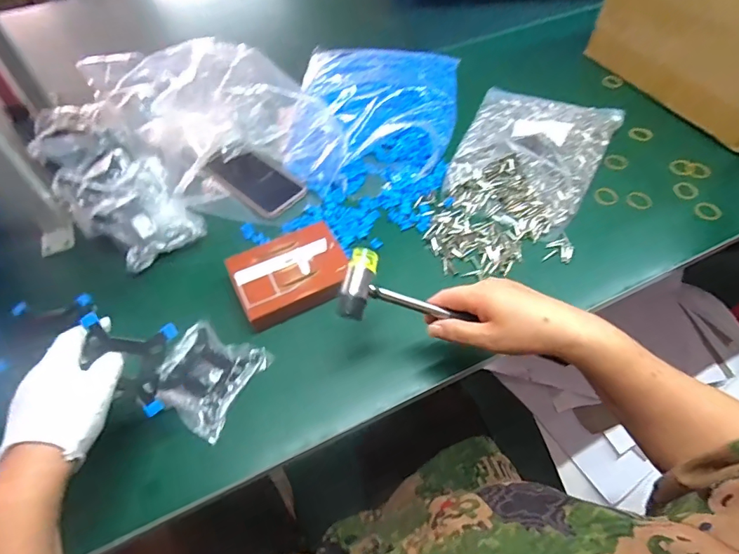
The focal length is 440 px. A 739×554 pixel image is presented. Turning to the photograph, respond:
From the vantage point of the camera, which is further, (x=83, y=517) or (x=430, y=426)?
(x=430, y=426)

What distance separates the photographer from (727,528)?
235mm

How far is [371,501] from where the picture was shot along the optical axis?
0.675 metres

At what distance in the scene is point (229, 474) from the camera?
454mm

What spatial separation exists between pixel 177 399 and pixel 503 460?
0.429 metres

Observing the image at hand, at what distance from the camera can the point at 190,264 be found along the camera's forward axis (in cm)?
60.9

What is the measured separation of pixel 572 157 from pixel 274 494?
678 millimetres

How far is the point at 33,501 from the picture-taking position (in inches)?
12.66

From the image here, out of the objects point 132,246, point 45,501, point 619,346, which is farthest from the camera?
point 132,246

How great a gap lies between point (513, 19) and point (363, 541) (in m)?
1.213

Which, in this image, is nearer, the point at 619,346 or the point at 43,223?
the point at 619,346

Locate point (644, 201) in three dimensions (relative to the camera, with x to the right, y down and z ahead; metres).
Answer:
(0.396, -0.109, 0.637)

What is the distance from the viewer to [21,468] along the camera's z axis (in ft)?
1.066

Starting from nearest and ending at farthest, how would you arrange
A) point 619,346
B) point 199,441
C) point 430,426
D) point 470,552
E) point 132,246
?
1. point 470,552
2. point 619,346
3. point 199,441
4. point 132,246
5. point 430,426

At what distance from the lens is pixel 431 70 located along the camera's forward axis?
78.4 cm

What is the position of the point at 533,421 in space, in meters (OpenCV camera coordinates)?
(0.338, 0.298, 0.915)

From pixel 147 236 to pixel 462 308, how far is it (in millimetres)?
423

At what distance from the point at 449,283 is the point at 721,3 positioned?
604mm

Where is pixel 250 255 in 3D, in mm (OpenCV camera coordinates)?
(-152, -27, 563)

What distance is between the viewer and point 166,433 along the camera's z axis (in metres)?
0.454

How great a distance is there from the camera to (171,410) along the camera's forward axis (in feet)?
1.530

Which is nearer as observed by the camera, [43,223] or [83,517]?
[83,517]

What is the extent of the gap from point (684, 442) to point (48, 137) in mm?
915
